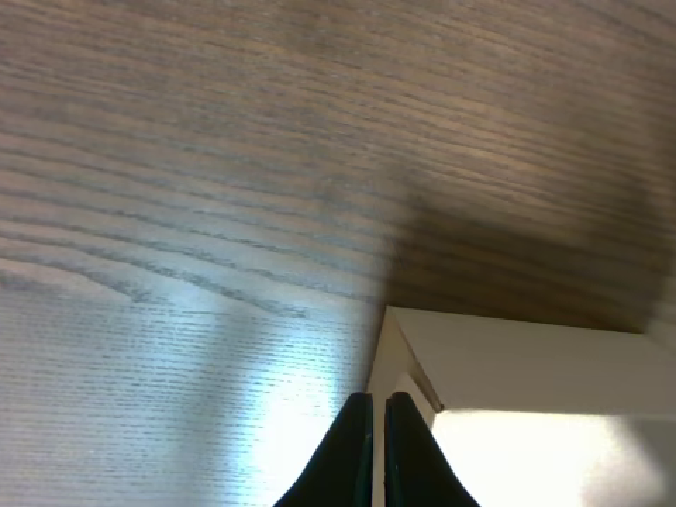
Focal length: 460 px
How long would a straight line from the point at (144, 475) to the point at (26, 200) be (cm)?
17.2
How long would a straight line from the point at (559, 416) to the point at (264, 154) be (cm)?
18.3
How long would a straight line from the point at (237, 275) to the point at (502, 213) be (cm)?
15.4
